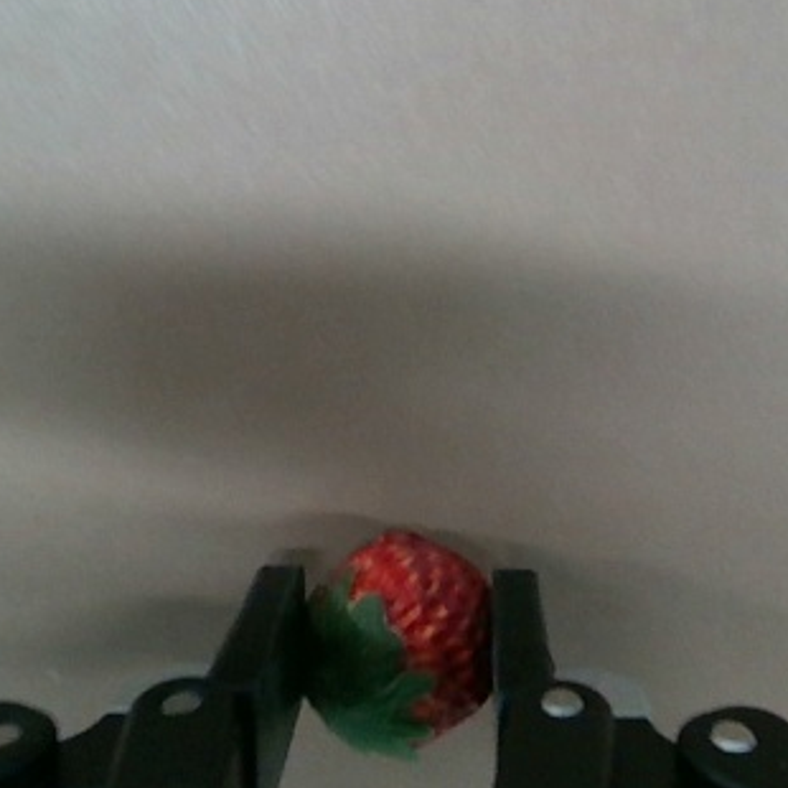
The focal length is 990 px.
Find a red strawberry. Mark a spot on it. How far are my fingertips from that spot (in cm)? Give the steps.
Where the fingertips would meet: pixel (393, 627), depth ≈ 16.4 cm
Red strawberry: pixel (405, 611), depth ≈ 13.8 cm
Forward = object depth − fingertip depth = 13.8 − 16.4 = -2.6 cm
Right of the fingertips ≈ 0.3 cm
Down from the fingertips ≈ -1.2 cm
Total distance = √(forward² + right² + down²) = √((-2.6)² + 0.3² + (-1.2)²) = 2.9 cm
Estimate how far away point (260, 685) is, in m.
0.127
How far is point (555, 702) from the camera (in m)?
0.117
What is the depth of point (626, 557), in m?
0.178
